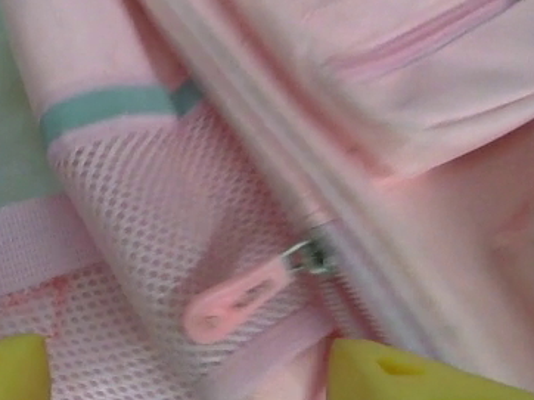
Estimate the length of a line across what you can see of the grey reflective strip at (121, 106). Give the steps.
True size ≈ 4.9 cm
Edge pixels: (40, 123), (199, 90)
Size in pixels = sqrt((199 - 40)^2 + (123 - 90)^2) = 162 px
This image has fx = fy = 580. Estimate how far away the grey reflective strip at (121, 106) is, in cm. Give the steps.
Distance = focal length * true size / size in pixels = 580 * 4.9 / 162 = 17.5 cm
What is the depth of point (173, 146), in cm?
16.6
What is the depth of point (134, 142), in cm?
16.1
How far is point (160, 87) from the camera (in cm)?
17.6
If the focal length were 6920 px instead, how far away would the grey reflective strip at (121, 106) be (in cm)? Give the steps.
Distance = focal length * true size / size in pixels = 6920 * 4.9 / 162 = 209.3 cm
